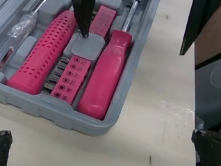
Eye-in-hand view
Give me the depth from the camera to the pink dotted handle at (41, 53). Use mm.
201 mm

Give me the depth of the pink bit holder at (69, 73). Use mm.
195 mm

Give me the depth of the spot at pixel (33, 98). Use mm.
169 mm

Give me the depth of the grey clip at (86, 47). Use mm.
214 mm

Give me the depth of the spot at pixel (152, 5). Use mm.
276 mm

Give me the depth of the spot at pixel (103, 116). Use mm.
181 mm

